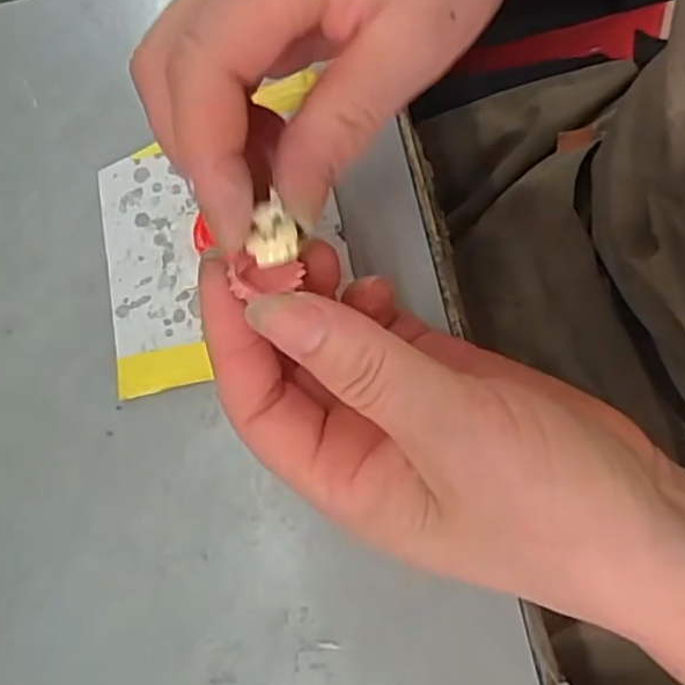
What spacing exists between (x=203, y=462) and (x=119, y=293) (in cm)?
6.9

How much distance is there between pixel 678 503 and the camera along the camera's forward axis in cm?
18.9

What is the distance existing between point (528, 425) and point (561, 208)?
22.6cm

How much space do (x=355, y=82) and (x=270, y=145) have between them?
0.03 meters

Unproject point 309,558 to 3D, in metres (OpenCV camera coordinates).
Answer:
(-0.011, 0.067, 0.231)

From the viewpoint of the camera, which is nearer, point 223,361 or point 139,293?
point 223,361

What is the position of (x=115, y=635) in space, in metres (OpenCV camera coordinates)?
(-0.073, 0.091, 0.230)

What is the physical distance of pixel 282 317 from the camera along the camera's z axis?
17.3 cm

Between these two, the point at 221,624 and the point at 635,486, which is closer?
the point at 635,486

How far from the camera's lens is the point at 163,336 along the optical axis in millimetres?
244

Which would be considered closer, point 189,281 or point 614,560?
point 614,560

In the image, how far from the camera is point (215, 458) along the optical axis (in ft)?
0.78

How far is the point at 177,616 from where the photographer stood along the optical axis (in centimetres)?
22.9

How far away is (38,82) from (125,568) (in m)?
0.20

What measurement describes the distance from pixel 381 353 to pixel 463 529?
0.05 metres

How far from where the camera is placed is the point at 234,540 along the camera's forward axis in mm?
232

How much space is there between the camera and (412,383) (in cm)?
17.1

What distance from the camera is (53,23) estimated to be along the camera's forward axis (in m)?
0.28

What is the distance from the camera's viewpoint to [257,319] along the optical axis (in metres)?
0.17

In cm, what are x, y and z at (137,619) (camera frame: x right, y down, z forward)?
(-6.6, 8.6, 23.0)
